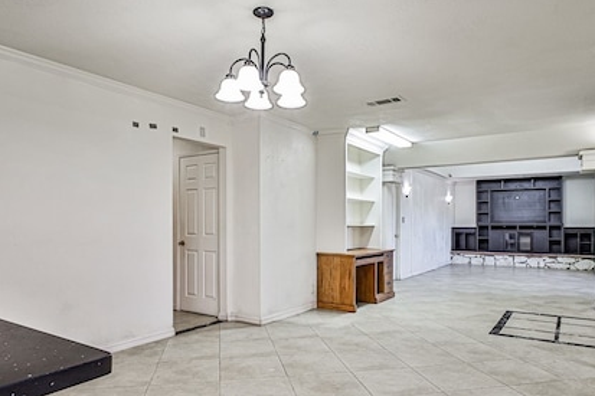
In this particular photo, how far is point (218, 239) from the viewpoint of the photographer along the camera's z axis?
541 cm

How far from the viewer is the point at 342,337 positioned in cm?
456

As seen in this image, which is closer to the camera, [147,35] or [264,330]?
[147,35]

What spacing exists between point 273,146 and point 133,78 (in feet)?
6.19

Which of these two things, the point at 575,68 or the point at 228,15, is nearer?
the point at 228,15

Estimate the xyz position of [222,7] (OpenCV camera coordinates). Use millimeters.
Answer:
(-453, -1141, 2774)

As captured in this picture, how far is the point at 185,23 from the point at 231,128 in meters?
2.47

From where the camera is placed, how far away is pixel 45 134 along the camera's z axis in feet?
11.9

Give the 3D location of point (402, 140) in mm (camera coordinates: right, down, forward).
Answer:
(1688, -906, 7194)

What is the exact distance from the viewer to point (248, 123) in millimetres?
5334

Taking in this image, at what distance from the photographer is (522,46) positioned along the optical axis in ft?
11.2

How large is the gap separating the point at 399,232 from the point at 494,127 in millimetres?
3553

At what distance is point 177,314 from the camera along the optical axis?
5.58 metres

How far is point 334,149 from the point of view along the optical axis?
20.5 feet

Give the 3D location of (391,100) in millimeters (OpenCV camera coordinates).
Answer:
(997, -1030, 4807)

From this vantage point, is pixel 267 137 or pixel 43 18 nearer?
pixel 43 18

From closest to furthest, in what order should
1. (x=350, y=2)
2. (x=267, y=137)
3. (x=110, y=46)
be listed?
1. (x=350, y=2)
2. (x=110, y=46)
3. (x=267, y=137)

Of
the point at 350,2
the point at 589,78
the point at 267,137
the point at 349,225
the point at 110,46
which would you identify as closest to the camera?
the point at 350,2

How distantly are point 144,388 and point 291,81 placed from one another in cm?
240

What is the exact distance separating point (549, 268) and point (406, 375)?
964 cm

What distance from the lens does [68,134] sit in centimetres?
378

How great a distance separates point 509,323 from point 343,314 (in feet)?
6.55

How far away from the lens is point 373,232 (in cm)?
725
